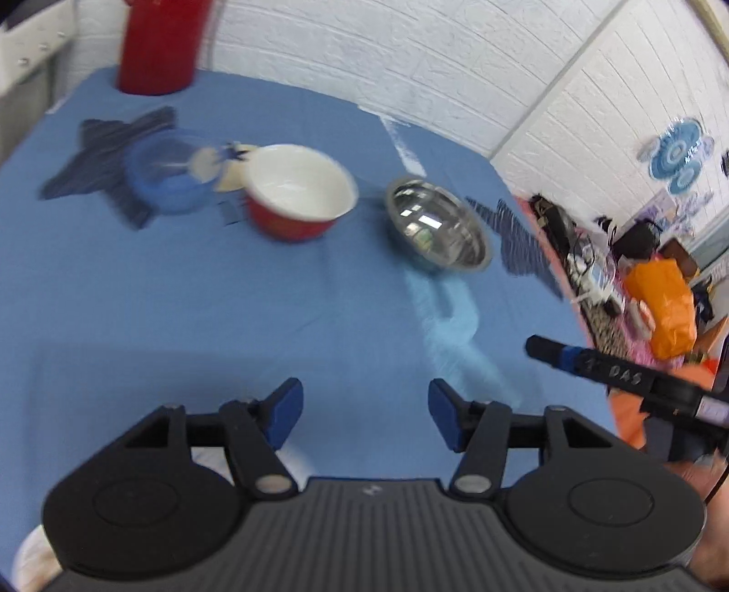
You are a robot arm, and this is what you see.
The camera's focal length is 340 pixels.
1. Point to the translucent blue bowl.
<166, 178>
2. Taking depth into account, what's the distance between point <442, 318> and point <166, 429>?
approx. 0.312 m
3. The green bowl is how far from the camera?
I can't spot any green bowl.
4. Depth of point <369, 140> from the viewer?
approx. 0.515 m
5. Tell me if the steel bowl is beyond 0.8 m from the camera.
nope
